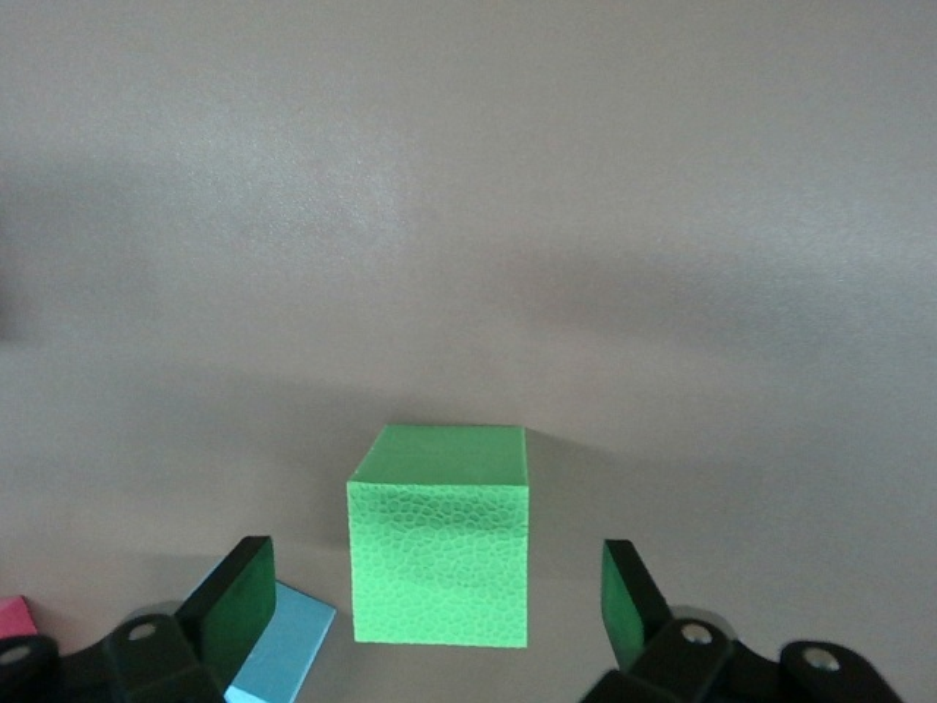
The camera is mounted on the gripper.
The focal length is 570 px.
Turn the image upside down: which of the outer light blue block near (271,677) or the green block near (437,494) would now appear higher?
the outer light blue block
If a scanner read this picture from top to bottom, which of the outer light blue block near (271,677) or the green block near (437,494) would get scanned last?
the outer light blue block
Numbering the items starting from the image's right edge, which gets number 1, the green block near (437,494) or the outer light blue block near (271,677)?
the green block
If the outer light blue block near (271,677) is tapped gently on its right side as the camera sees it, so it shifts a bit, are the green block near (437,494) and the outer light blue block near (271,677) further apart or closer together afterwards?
further apart
